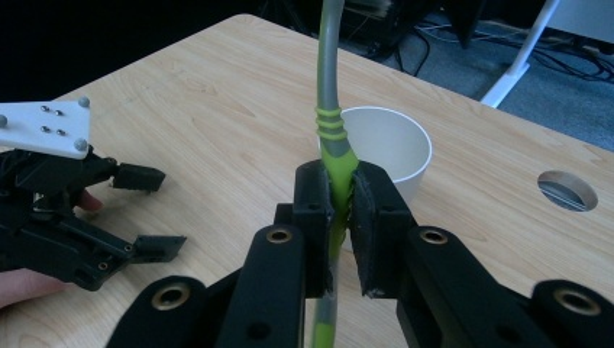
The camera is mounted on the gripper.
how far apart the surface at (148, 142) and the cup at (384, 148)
26.5 centimeters
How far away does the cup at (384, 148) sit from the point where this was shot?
25.5 centimeters
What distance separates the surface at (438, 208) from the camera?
29.2 centimeters
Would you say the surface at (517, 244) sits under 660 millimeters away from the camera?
yes
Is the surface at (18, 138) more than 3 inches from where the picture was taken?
yes
